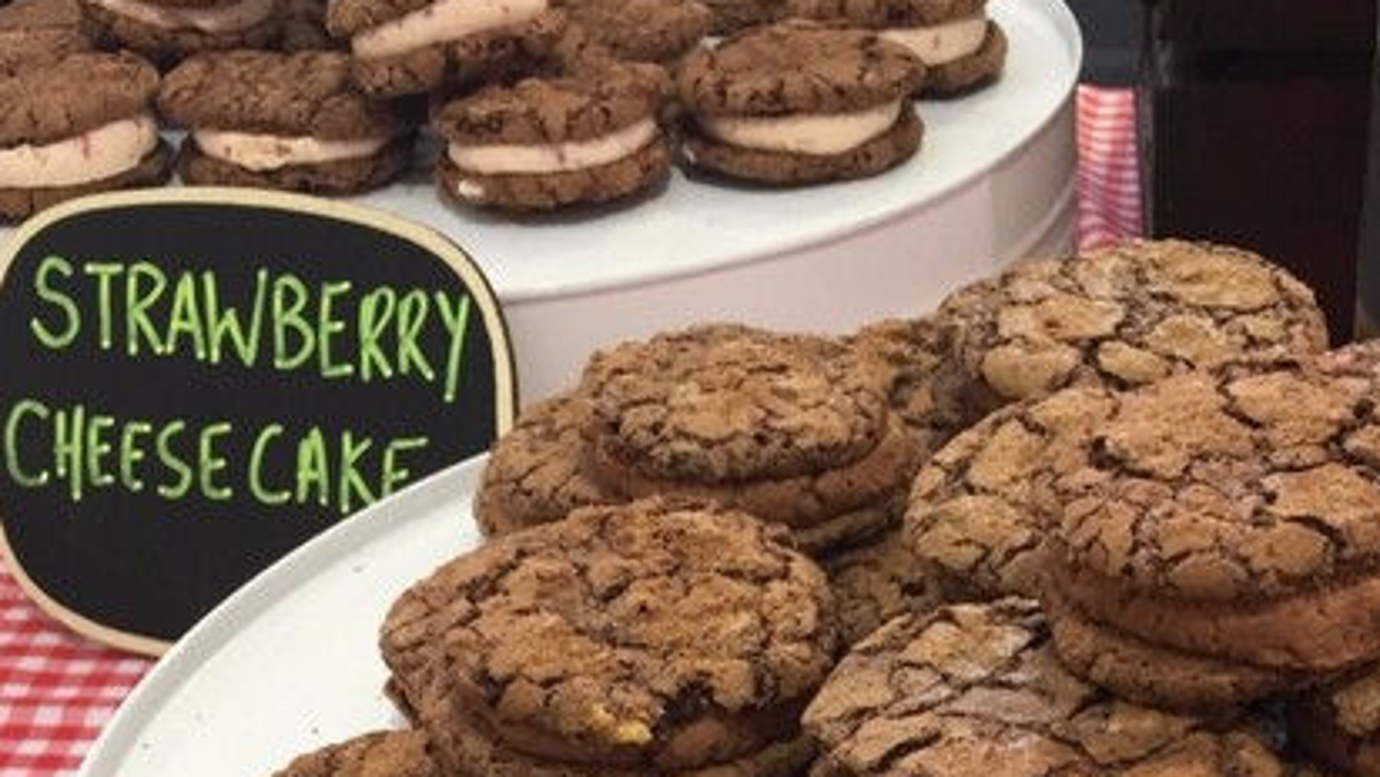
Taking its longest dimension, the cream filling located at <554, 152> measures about 5.2 centimetres.
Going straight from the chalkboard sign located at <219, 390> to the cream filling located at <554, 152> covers 10.7 centimetres.
